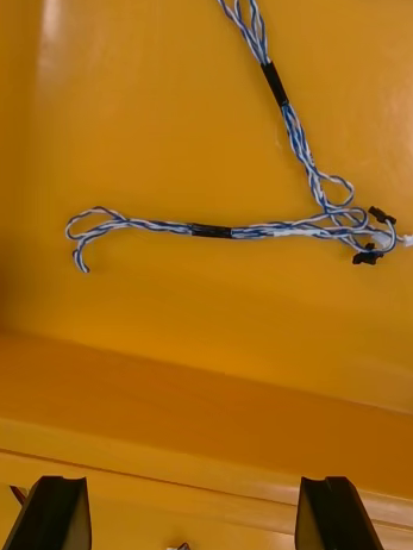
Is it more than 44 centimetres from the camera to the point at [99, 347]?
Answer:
No.
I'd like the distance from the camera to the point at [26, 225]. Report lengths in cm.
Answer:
Somewhere near 23.1 centimetres.
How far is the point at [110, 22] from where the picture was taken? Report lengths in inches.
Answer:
Somewhere near 8.0 inches.
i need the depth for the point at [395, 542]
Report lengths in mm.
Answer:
The point at [395, 542] sits about 212 millimetres away.
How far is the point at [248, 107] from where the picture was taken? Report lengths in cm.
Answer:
Estimated at 21.5 centimetres.
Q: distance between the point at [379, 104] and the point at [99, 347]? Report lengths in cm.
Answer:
Looks like 18.3 centimetres.
